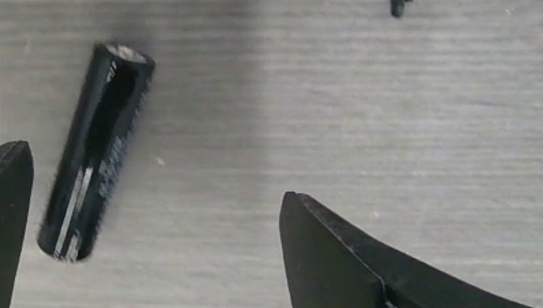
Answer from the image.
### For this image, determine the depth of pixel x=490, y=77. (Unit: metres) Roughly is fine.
0.19 metres

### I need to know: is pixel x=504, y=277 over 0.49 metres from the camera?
no

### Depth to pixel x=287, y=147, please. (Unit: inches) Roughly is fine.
7 inches

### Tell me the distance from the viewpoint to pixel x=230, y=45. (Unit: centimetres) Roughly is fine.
17 centimetres

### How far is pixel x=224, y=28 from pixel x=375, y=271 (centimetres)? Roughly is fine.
10 centimetres

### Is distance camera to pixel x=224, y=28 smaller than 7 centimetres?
no

